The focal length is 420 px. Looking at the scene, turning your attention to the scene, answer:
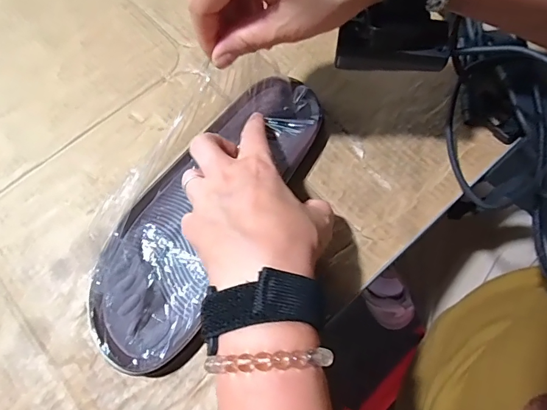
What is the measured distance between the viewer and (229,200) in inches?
10.17

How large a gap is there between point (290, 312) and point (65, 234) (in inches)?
8.80

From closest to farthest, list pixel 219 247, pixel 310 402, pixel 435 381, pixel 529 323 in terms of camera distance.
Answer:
pixel 310 402 < pixel 219 247 < pixel 529 323 < pixel 435 381

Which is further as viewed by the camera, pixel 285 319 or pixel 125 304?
pixel 125 304

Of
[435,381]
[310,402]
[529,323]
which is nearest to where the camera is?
[310,402]

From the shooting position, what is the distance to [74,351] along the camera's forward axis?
313mm

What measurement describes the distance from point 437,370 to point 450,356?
1.8cm

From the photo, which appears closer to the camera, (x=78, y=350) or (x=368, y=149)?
(x=78, y=350)

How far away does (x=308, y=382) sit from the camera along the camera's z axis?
0.196 metres

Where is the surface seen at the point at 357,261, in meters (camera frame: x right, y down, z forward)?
(0.065, 0.044, 0.327)

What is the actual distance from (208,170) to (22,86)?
23.3 cm

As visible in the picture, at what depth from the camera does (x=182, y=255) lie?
321 millimetres

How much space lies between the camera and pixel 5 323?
323 millimetres

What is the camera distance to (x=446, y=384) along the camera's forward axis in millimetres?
344

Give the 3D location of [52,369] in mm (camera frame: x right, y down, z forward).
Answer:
(-162, 121, 310)

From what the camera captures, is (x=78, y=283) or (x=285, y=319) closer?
(x=285, y=319)

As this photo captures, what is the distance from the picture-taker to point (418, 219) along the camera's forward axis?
13.15 inches

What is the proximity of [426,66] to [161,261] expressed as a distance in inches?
9.09

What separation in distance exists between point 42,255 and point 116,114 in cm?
13.5

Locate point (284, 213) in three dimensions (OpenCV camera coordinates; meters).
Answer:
(0.007, 0.005, 0.247)

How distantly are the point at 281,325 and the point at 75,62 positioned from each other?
0.340 meters

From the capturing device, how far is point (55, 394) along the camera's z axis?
30.4cm

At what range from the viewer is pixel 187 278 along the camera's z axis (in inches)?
12.43
